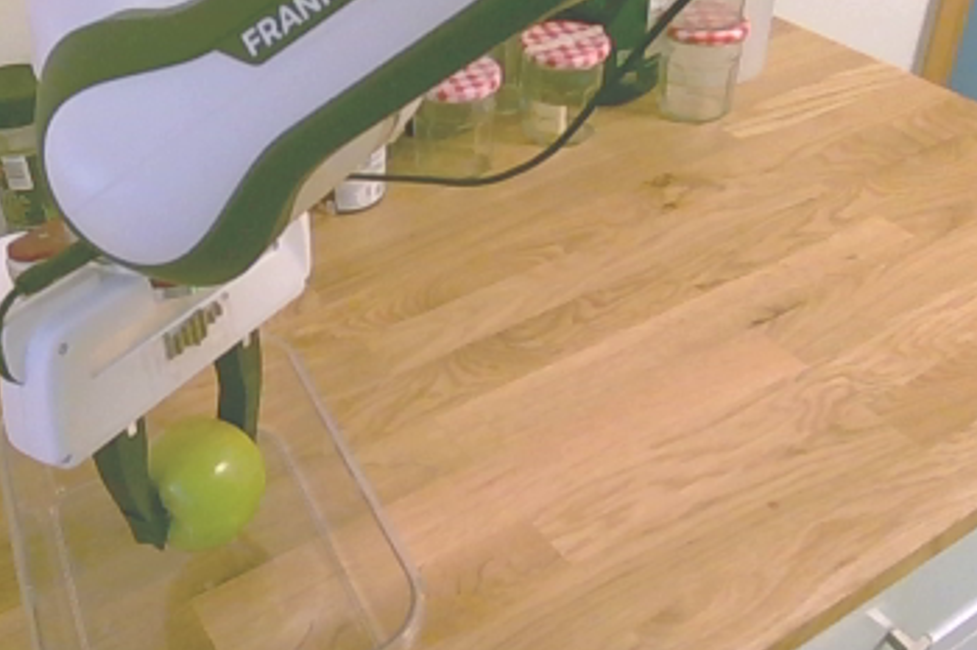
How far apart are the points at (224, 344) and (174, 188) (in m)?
0.24
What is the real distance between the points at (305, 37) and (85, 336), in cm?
22.2
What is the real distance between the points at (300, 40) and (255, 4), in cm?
1.7
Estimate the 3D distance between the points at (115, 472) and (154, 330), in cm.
8.6
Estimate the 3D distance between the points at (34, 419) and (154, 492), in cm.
10.5
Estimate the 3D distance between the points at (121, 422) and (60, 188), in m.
0.18
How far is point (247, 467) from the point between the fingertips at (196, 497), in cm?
3.5
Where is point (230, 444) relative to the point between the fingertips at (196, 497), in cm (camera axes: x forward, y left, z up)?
1.7, -1.7, 2.8
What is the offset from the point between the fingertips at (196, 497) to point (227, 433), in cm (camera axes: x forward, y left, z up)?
1.3, -1.6, 3.5
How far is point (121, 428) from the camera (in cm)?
53.8
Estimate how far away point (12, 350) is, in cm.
47.5
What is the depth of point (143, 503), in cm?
57.0
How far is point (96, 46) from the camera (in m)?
0.35
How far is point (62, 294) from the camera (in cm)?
49.1
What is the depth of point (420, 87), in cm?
32.2
